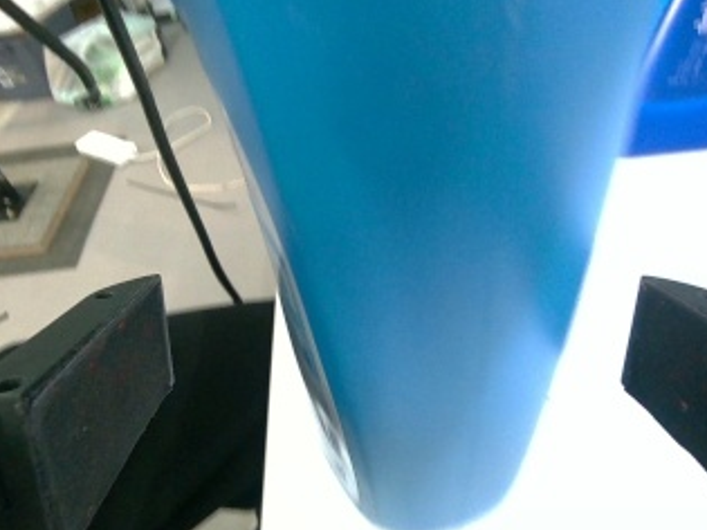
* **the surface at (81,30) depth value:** 2.2 metres
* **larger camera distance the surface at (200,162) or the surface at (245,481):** The surface at (200,162)
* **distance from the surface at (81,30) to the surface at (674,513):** 2.7 metres
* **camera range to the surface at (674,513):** 0.2 metres
